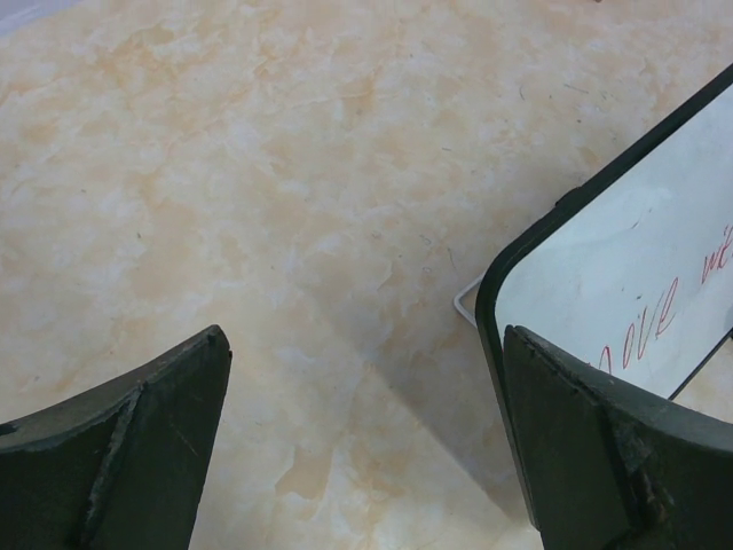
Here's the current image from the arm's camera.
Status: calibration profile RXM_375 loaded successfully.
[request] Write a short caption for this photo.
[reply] Gripper beside a dark-edged whiteboard
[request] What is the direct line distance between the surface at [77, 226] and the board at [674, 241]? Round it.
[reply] distance from the surface at [77, 226] to the board at [674, 241] is roughly 38 centimetres
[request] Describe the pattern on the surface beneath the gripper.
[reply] Marbled beige and tan patches
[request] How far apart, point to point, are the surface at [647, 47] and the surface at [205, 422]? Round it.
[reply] The Euclidean distance from the surface at [647, 47] to the surface at [205, 422] measures 56 centimetres.
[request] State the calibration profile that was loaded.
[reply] The loaded calibration profile is RXM_375.
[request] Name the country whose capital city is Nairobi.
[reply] Nairobi is the capital of Kenya.
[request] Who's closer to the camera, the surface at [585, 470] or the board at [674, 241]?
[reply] In the depth comparison of the surface at [585, 470] and the board at [674, 241], the closer one is the surface at [585, 470].
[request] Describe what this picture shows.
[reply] Two dark gripper fingers reach over a beige marbled surface, with a white, dark-edged board bearing red handwriting on the right.
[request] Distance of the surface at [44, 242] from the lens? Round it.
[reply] From where the picture was taken, the surface at [44, 242] is about 35 centimetres away.
